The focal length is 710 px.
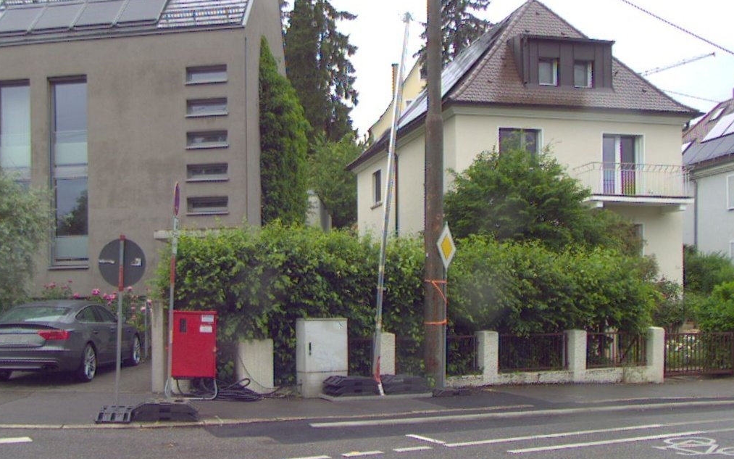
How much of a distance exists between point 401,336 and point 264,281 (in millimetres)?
3143

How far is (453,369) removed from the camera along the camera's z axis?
13370 mm

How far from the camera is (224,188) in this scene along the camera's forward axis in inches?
719

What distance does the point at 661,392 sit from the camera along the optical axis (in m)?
13.1

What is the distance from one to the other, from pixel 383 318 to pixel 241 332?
2817 millimetres

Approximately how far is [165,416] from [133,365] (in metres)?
5.63

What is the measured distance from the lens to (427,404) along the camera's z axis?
10.4 m

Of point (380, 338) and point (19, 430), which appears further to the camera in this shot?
point (380, 338)

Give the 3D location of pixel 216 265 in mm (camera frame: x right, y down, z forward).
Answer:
(-2413, 550, 11248)

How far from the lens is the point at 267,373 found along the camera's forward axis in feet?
36.5

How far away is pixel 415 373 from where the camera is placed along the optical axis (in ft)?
38.5

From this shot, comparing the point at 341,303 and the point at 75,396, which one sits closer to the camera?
the point at 75,396

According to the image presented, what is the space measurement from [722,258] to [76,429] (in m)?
32.8

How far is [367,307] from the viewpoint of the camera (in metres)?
12.6

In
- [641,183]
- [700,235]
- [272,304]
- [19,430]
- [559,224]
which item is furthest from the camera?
[700,235]

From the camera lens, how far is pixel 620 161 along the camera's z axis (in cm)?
2572

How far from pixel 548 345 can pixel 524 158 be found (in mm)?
6902

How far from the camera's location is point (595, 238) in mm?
19885

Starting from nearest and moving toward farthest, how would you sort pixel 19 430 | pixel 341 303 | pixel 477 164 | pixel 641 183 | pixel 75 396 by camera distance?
pixel 19 430, pixel 75 396, pixel 341 303, pixel 477 164, pixel 641 183

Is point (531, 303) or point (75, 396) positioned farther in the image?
point (531, 303)

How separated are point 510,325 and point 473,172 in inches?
245

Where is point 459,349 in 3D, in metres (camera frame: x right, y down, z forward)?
(1.76, 2.24, 14.08)

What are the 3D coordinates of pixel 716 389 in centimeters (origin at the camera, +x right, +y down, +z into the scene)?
(668, 300, 1466)
